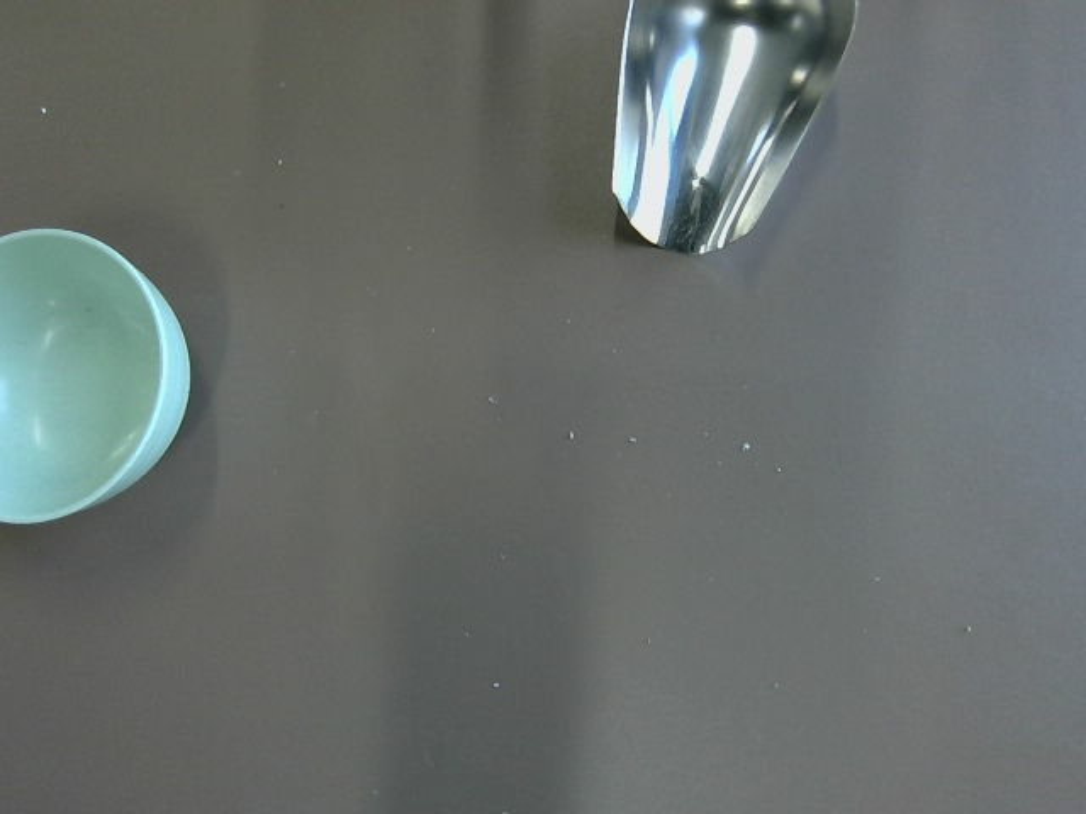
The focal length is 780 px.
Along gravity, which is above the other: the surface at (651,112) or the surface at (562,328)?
surface at (651,112)

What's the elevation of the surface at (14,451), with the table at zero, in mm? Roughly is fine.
21

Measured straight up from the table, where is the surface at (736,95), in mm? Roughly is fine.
21

